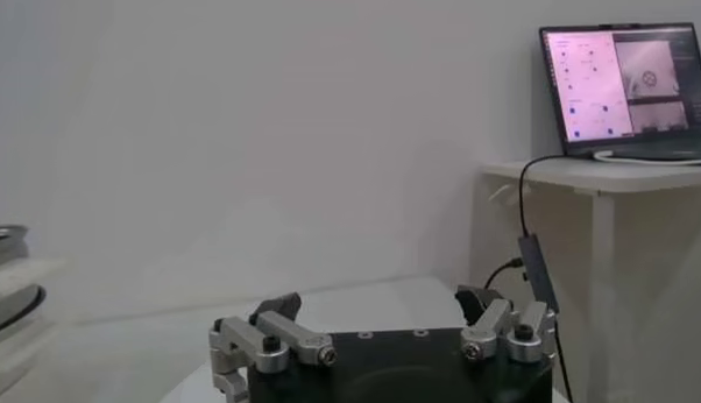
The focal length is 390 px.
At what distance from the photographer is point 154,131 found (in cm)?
68.5

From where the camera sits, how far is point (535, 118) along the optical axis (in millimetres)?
787

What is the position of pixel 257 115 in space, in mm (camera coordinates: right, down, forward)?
(-169, -156, 706)

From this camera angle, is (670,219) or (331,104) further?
(670,219)

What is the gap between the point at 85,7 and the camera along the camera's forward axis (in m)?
0.641

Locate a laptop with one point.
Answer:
(630, 86)

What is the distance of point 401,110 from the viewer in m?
0.744

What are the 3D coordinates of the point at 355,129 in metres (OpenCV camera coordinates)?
(0.010, -0.136, 0.737)

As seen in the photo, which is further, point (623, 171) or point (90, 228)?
point (90, 228)

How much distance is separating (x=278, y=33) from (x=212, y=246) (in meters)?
0.410

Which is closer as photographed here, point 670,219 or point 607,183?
point 607,183

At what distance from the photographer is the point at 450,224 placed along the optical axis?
79.8 cm

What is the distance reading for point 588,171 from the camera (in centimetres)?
51.0

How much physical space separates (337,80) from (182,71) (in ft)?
0.891

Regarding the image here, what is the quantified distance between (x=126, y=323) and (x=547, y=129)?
2.986 feet

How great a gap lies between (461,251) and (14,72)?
2.851ft

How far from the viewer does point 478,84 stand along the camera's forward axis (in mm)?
758

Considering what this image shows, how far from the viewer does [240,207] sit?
73.0cm
